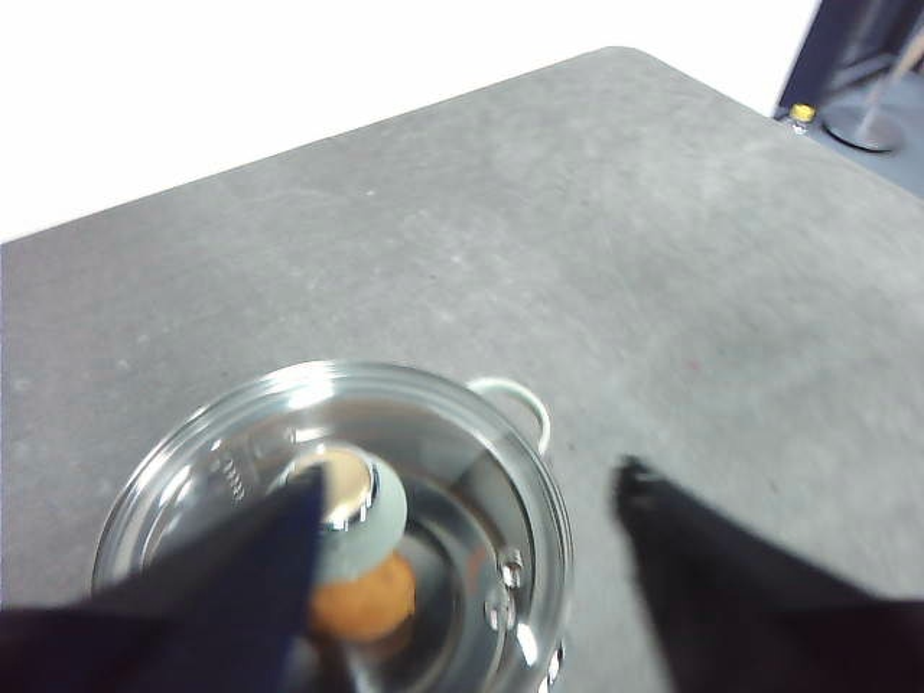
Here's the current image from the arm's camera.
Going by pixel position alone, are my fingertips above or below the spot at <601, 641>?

Above.

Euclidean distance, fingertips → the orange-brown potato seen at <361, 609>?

25.5 cm.

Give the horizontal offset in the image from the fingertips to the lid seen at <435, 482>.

Left by 2.4 cm.

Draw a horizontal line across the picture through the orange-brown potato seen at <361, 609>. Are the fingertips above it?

Yes.

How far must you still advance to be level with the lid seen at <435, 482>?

25.3 cm.

